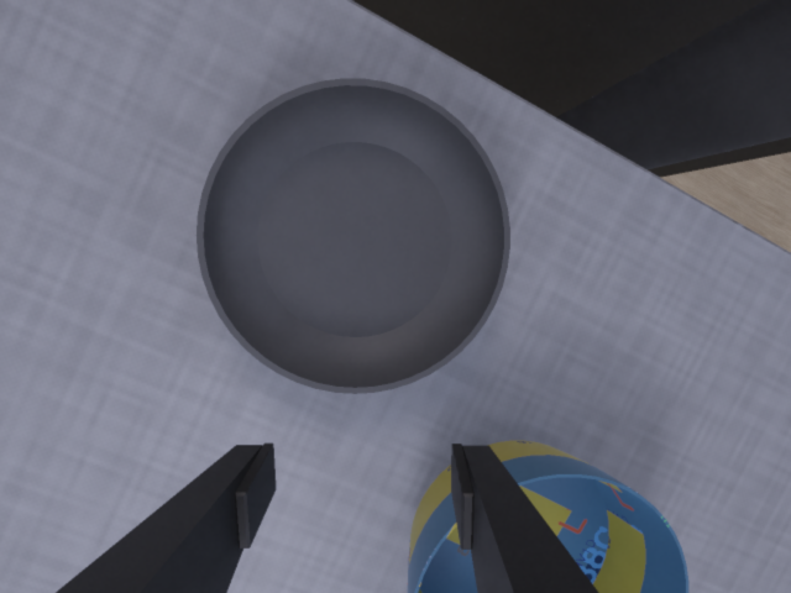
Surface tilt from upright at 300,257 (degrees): 90
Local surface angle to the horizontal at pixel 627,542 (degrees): 79
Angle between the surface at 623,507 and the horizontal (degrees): 80
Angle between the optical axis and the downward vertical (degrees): 10
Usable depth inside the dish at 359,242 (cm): 2.3
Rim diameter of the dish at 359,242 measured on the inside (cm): 12.0
